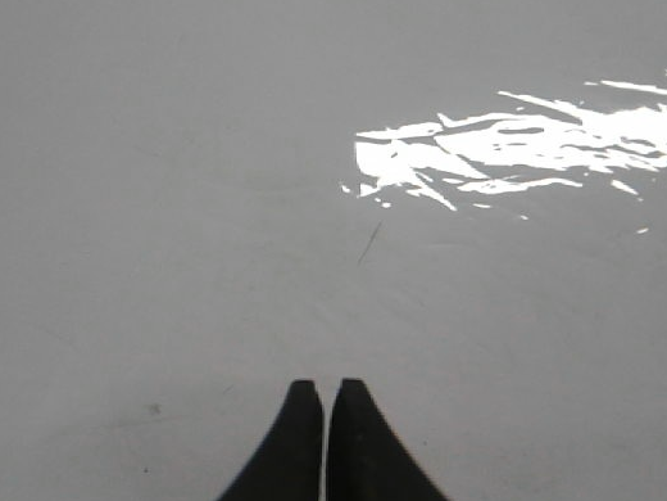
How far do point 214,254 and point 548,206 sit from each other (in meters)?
0.12

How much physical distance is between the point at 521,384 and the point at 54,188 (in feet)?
0.58

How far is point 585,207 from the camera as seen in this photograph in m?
0.22

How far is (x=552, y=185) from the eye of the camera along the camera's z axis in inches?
8.73

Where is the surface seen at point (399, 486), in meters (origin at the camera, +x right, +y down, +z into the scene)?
(0.008, 0.029, 0.080)

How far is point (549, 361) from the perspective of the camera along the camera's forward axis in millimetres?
201

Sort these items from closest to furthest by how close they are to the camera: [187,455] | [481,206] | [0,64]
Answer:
[187,455] → [481,206] → [0,64]

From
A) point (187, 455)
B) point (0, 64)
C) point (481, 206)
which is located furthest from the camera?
point (0, 64)

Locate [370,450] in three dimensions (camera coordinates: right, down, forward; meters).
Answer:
(0.005, 0.027, 0.088)

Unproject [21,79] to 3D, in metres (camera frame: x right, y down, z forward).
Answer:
(-0.124, -0.068, 0.252)

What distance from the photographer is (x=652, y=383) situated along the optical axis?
197mm

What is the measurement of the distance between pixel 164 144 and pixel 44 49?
0.07m

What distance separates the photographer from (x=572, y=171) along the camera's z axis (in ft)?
0.73

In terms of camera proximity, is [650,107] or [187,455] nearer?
[187,455]

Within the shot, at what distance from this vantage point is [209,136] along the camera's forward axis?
0.777 ft

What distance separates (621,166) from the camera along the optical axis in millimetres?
223

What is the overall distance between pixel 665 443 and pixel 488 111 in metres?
0.12

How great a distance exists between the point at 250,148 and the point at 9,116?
3.81 inches

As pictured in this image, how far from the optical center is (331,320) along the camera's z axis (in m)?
0.21

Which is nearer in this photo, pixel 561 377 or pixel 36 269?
pixel 561 377

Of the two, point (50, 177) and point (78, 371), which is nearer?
point (78, 371)

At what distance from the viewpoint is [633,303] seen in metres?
0.21

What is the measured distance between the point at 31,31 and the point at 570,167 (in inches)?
8.59
